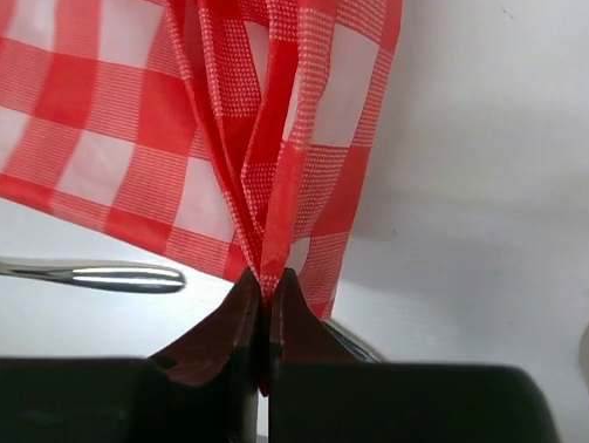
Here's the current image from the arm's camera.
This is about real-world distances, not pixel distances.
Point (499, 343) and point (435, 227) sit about 7.1 cm from each other.
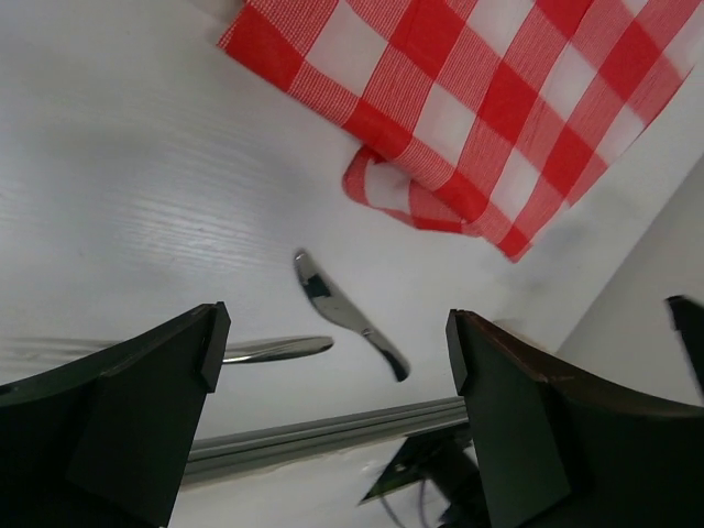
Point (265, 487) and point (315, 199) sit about 28.1 cm from each other.
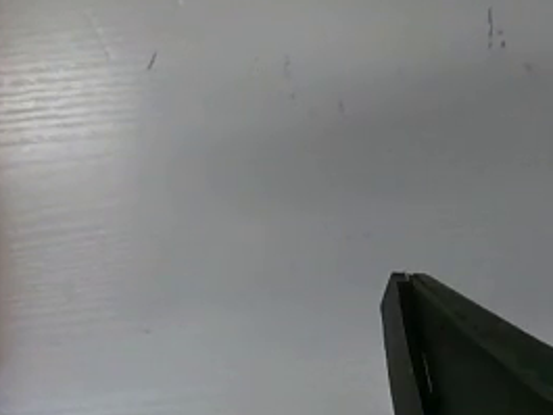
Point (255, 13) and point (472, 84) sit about 7.8 cm from each other.
